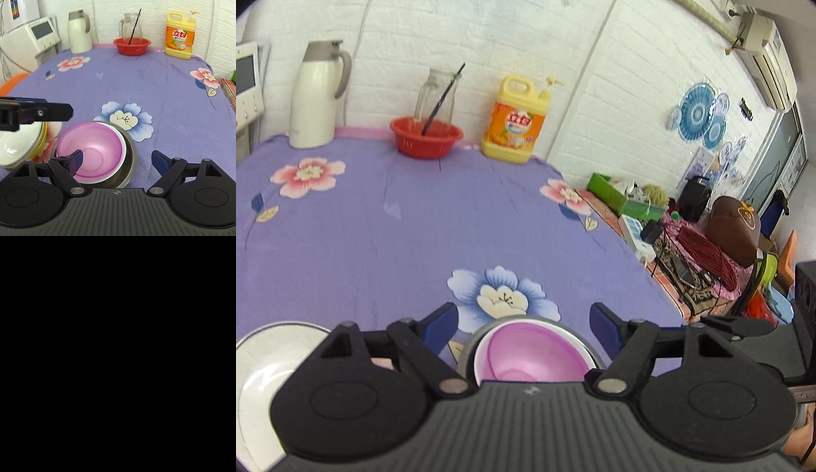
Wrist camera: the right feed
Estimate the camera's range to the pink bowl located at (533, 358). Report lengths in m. Approximately 0.248 metres.
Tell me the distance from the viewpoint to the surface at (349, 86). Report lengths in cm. Approximately 48.5 centimetres.
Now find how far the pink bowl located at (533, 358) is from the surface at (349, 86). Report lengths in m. Approximately 0.737 metres.
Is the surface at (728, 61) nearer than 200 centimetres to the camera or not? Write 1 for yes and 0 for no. 1
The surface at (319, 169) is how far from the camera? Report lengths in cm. Approximately 37.9 centimetres.
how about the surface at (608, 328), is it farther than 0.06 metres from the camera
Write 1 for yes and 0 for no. 1
